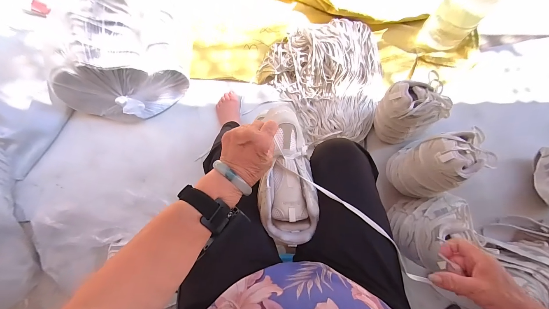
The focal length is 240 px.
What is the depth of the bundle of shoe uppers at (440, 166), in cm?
66.0
